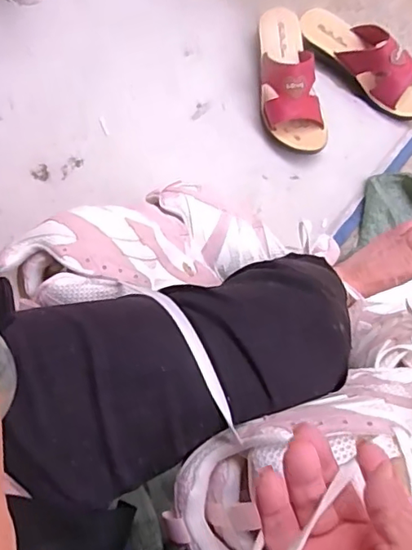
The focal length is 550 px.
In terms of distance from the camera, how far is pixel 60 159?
79.5 centimetres

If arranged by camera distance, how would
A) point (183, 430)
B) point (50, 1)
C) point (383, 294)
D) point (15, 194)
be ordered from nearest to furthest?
point (183, 430) → point (383, 294) → point (15, 194) → point (50, 1)

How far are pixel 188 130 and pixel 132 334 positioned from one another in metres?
0.534

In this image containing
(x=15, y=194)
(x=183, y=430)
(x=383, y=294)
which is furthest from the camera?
(x=15, y=194)

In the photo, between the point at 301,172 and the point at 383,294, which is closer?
the point at 383,294

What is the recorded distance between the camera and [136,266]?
51.3 cm

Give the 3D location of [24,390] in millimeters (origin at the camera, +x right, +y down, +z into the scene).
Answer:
(-107, 68, 320)

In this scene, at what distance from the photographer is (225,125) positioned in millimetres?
830

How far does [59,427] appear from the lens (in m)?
0.322

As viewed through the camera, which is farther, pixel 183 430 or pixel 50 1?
pixel 50 1

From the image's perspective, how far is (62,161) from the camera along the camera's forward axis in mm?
794

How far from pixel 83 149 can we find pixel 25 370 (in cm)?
54.2

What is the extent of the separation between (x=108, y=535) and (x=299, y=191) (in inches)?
22.50

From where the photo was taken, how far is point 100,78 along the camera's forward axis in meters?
0.840

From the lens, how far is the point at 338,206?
814 mm

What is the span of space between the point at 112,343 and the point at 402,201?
2.049 ft

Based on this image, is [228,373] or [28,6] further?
[28,6]

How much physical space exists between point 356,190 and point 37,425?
24.82 inches

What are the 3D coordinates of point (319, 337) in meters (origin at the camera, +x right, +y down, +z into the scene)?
(0.075, 0.041, 0.371)

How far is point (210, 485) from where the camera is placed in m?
0.371

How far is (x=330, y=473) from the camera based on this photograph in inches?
10.99

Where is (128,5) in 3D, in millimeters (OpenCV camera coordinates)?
(-125, -434, 881)

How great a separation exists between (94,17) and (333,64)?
383 millimetres
